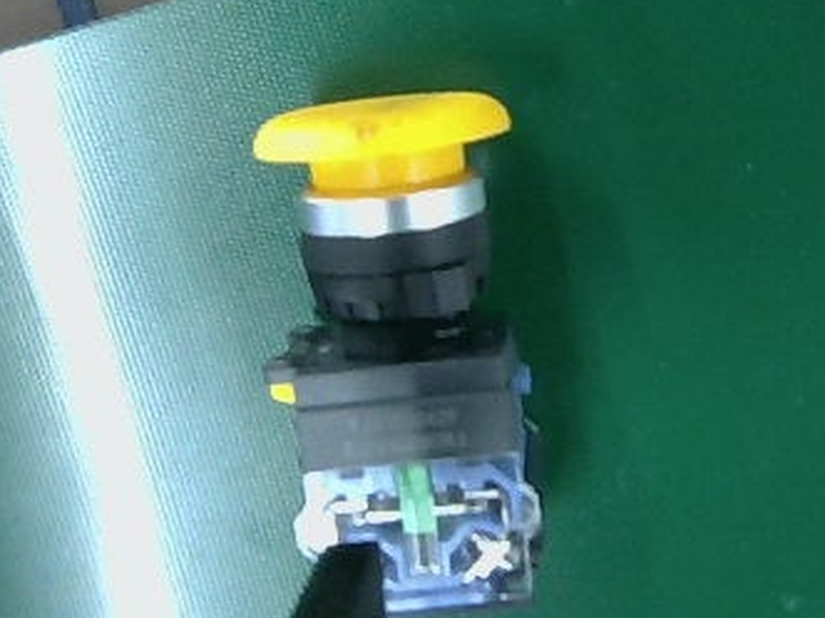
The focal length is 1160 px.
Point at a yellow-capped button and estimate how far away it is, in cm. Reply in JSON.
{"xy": [369, 145], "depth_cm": 17.8}
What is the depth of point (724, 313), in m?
0.202
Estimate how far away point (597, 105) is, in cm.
20.0
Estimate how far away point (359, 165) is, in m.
0.179
